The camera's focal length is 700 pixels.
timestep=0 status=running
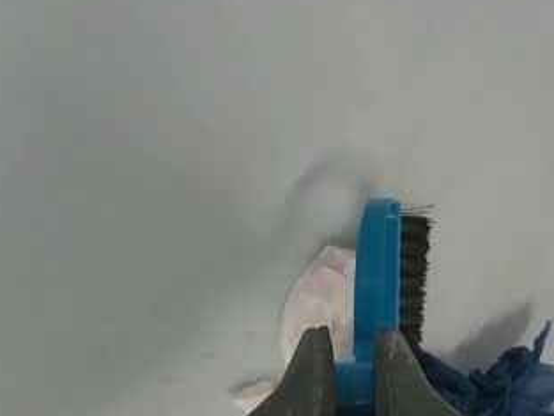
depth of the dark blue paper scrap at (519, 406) 26 centimetres
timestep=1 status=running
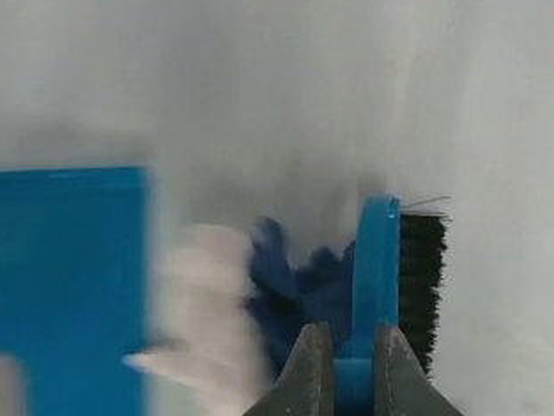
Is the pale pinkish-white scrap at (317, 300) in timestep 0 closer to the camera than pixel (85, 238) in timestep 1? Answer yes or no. yes
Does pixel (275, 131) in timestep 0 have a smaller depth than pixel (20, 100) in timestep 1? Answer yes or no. yes
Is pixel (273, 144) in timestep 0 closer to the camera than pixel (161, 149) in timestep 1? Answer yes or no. yes
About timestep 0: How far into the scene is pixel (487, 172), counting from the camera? 27 centimetres
